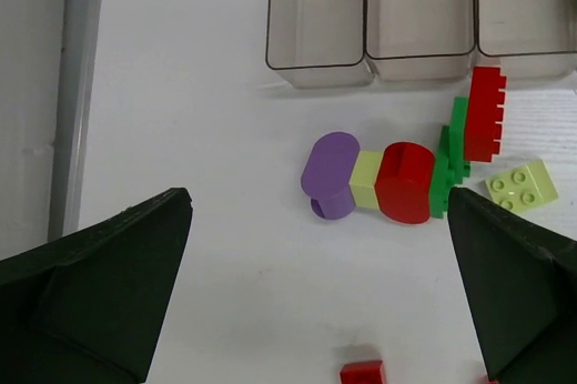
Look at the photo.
With the gripper held still, toward which side of the image should the red plastic two-by-four lego brick at 363,379 be moved to come in line with it?
Answer:
left
fingertips short of the purple lego at 325,177 after moving the gripper 4 cm forward?
Answer:
yes
vertically in the picture, does the purple lego at 325,177 go down or up to reach the red plastic two-by-four lego brick at 363,379?
Answer:
down
